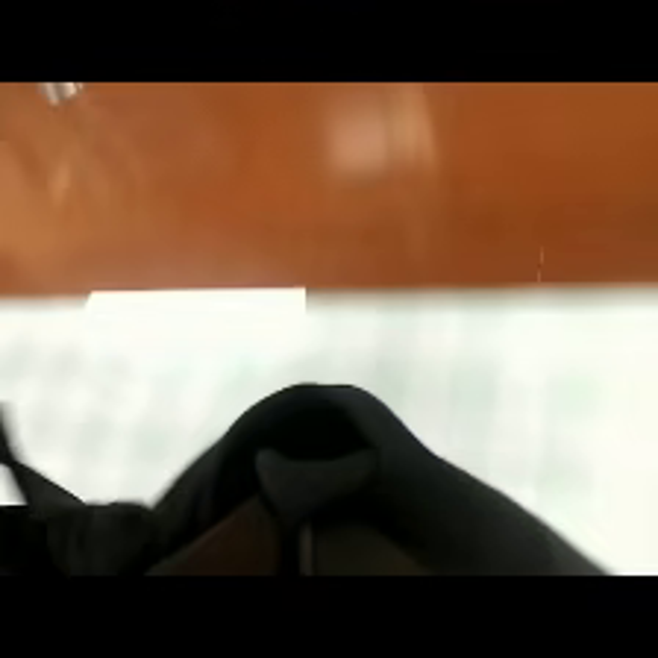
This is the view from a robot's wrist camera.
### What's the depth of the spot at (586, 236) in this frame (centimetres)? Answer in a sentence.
The depth of the spot at (586, 236) is 58.3 centimetres.

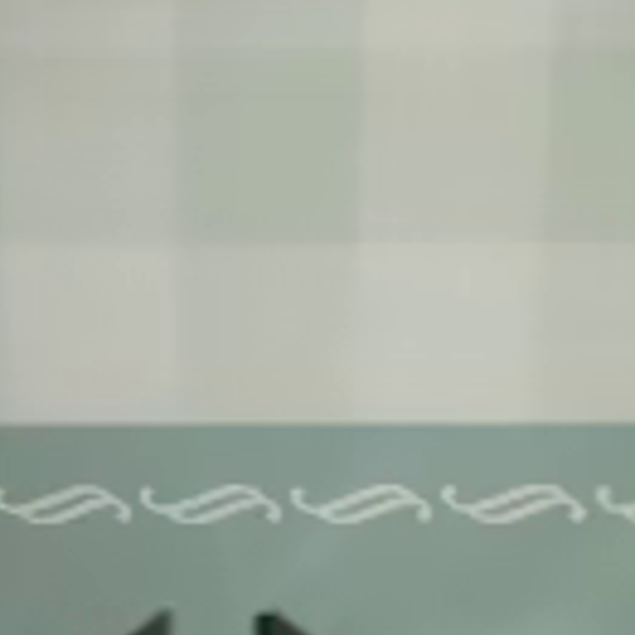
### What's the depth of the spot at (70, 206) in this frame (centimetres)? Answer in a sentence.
The depth of the spot at (70, 206) is 25.0 centimetres.

